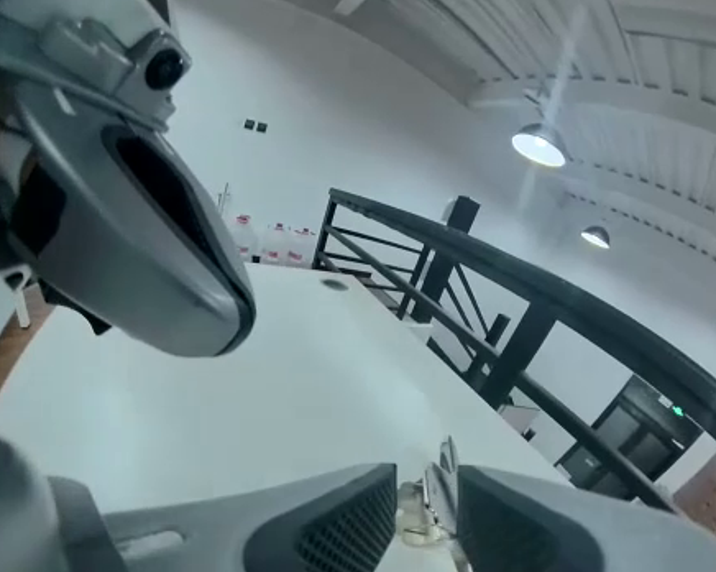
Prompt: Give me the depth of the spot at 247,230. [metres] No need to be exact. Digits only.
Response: 2.6

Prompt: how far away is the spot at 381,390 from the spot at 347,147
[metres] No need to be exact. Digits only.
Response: 3.0

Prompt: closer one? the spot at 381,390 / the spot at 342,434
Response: spot at 342,434

